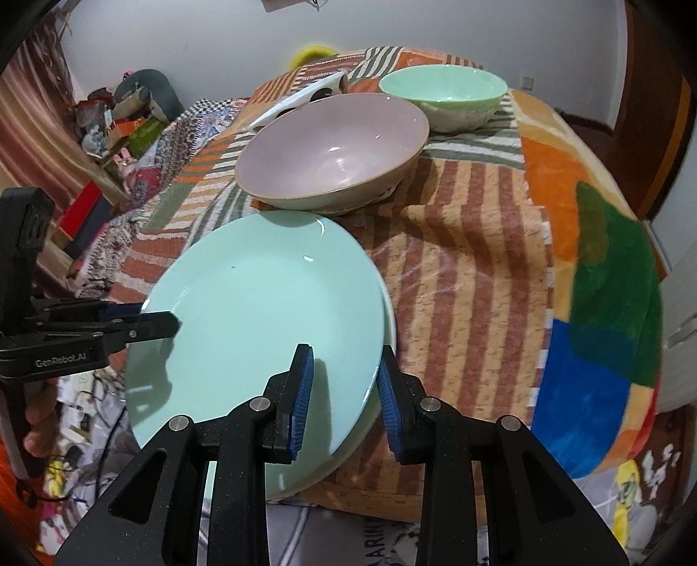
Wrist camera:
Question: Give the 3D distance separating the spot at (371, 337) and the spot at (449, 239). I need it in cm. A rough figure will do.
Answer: ~9 cm

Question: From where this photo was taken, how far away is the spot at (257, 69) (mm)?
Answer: ~1098 mm

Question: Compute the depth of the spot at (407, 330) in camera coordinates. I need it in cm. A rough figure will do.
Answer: ~16 cm

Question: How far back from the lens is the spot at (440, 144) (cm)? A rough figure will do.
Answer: ~22 cm

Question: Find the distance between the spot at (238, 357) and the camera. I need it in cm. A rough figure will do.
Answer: ~15 cm

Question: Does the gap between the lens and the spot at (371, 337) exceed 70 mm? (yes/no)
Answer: Yes

